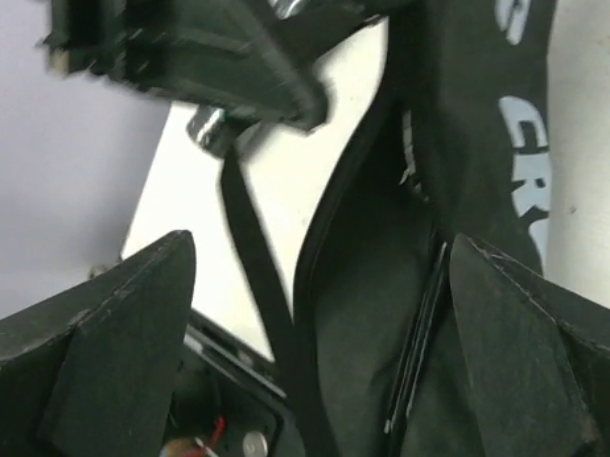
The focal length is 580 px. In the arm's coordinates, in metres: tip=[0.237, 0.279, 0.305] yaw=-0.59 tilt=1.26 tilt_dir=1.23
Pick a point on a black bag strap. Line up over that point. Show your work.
Black bag strap: at (272, 303)
Spot straight below the gripper: (604, 309)
Error right in the image ≈ -0.093 m
Error up in the image ≈ -0.006 m
Image right, in the arm's axes = (cos(yaw), sin(yaw)) = (cos(-0.59), sin(-0.59)) = (0.831, -0.556)
Image up, in the arm's axes = (-sin(yaw), cos(yaw)) = (0.556, 0.831)
Move = error right × image right + error up × image up = -0.093 × (0.831, -0.556) + (-0.006) × (0.556, 0.831) = (-0.081, 0.047) m
Target = tip + move = (0.237, 0.279) + (-0.081, 0.047) = (0.156, 0.326) m
Length of the move = √((-0.081)² + 0.047²) = 0.094 m
Lined up already (within 0.02 m)? 0.094 ≥ 0.02, so no
